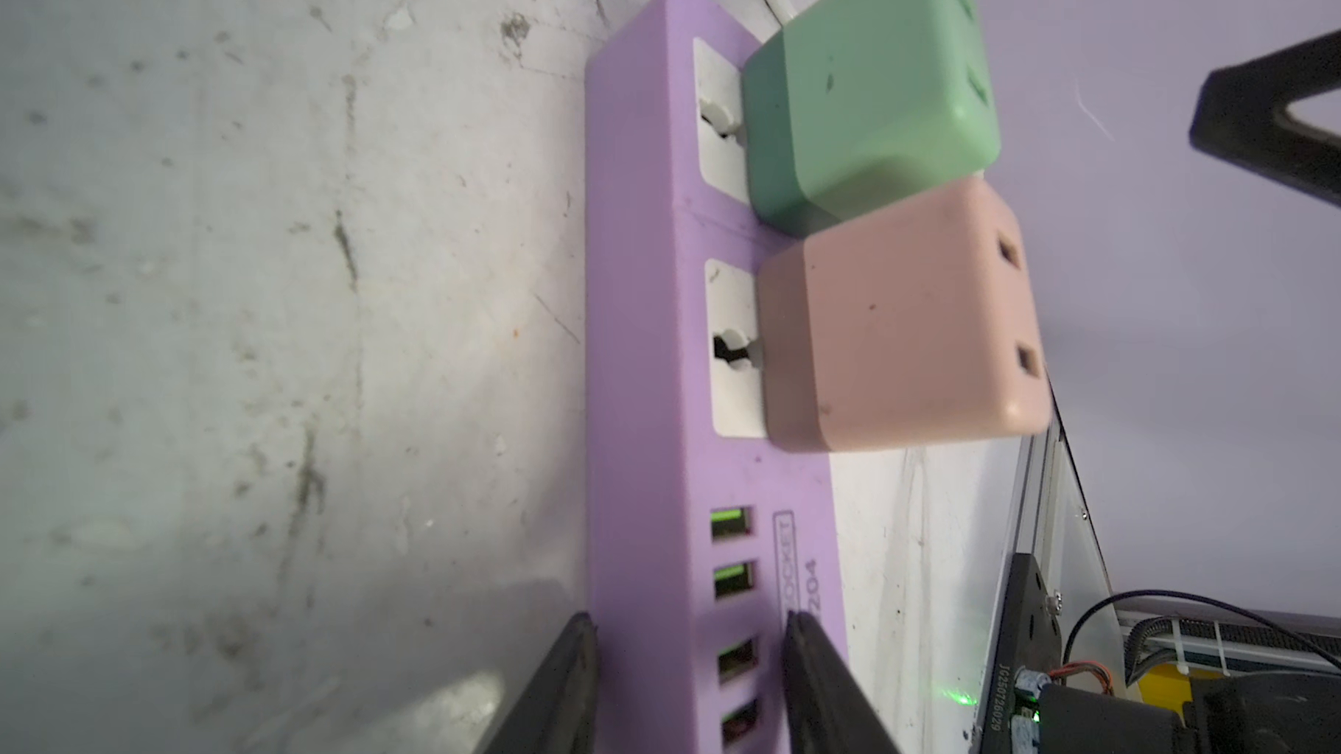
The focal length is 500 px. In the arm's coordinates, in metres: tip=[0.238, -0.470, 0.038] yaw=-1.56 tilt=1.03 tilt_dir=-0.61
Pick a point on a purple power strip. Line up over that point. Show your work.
Purple power strip: pixel (670, 473)
Spot straight below the gripper: (693, 648)
Gap right in the image ≈ -0.012 m
Gap up in the image ≈ 0.029 m
Image right, in the arm's axes = (cos(yaw), sin(yaw)) = (cos(-1.56), sin(-1.56)) = (0.011, -1.000)
Image up, in the arm's axes = (-sin(yaw), cos(yaw)) = (1.000, 0.011)
Move = gap right × image right + gap up × image up = -0.012 × (0.011, -1.000) + 0.029 × (1.000, 0.011) = (0.029, 0.012) m
New position = tip + move = (0.238, -0.470) + (0.029, 0.012) = (0.267, -0.458) m
Distance to move = √(0.029² + 0.012²) = 0.031 m
Lined up already (within 0.02 m)? 0.031 ≥ 0.02, so no
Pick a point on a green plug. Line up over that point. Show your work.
Green plug: pixel (866, 89)
Spot straight below the gripper: (693, 648)
Gap right in the image ≈ 0.004 m
Gap up in the image ≈ 0.094 m
Image right, in the arm's axes = (cos(yaw), sin(yaw)) = (cos(-1.56), sin(-1.56)) = (0.011, -1.000)
Image up, in the arm's axes = (-sin(yaw), cos(yaw)) = (1.000, 0.011)
Move = gap right × image right + gap up × image up = 0.004 × (0.011, -1.000) + 0.094 × (1.000, 0.011) = (0.094, -0.003) m
New position = tip + move = (0.238, -0.470) + (0.094, -0.003) = (0.332, -0.473) m
Distance to move = √(0.094² + (-0.003)²) = 0.094 m
Lined up already (within 0.02 m)? 0.094 ≥ 0.02, so no
